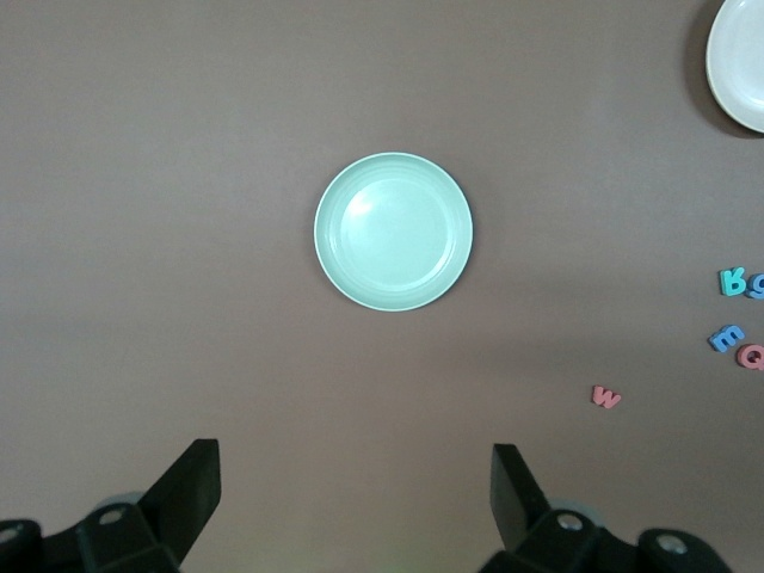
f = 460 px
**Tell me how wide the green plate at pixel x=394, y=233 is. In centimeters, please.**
roughly 20.2 centimeters

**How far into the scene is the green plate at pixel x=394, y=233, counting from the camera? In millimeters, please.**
roughly 605 millimeters

